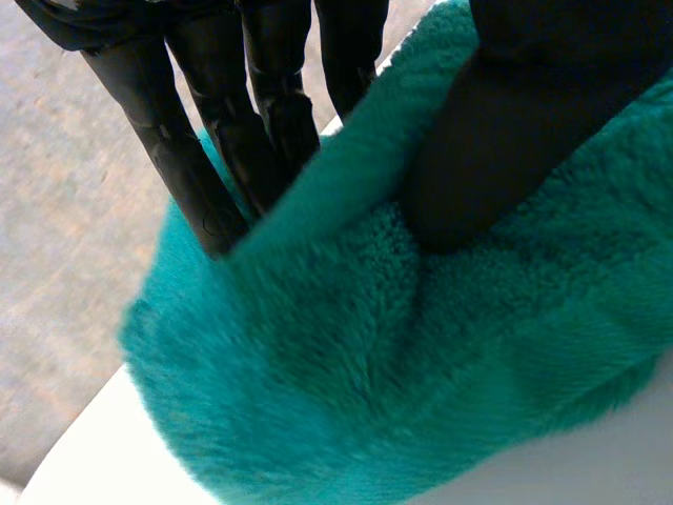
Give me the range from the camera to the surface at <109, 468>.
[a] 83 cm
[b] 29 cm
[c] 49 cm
b
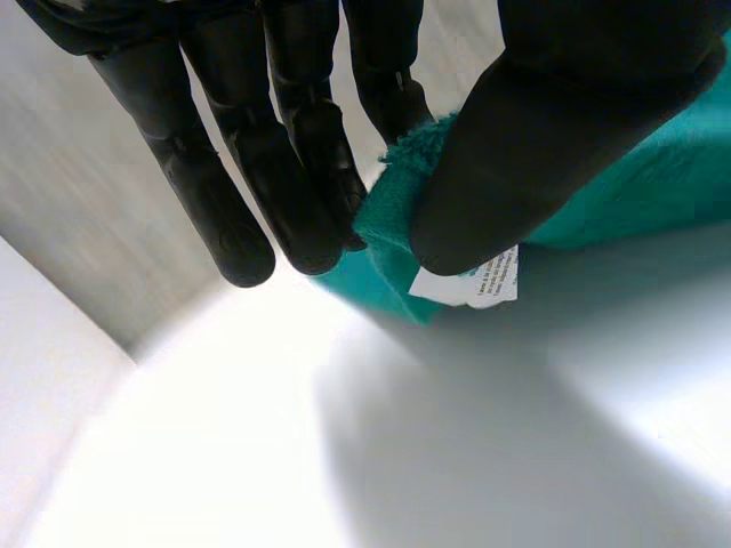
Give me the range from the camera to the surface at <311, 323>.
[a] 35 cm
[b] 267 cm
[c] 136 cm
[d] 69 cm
a
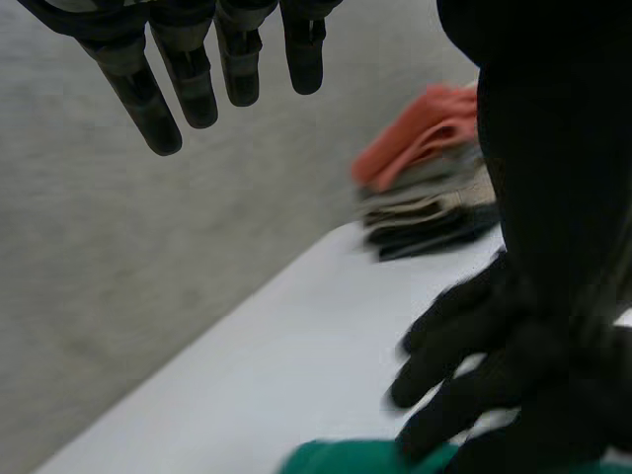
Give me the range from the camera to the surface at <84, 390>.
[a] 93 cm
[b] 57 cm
b
